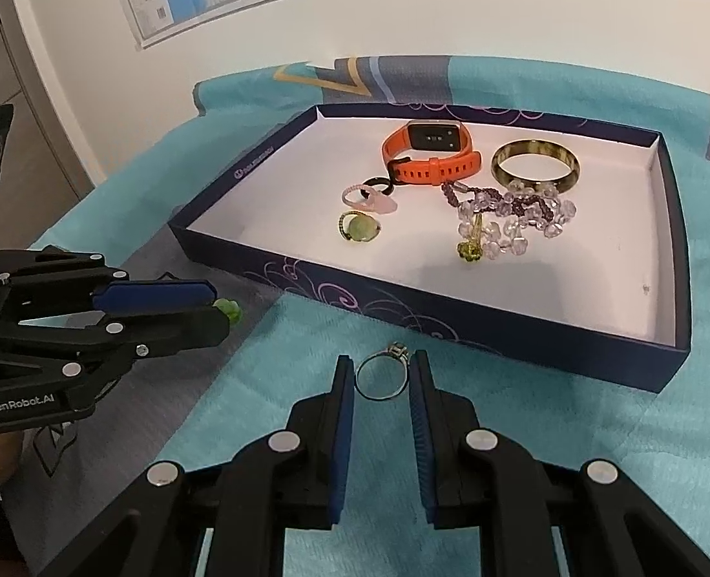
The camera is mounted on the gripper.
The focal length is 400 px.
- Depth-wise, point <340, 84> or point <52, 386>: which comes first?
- Point <52, 386>
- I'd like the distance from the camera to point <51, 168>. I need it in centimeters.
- Roughly 103.6 cm
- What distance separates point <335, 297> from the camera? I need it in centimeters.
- Roughly 19.5 cm
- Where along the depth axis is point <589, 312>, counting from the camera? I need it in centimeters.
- Roughly 16.1 cm
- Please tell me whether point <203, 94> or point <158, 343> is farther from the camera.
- Point <203, 94>
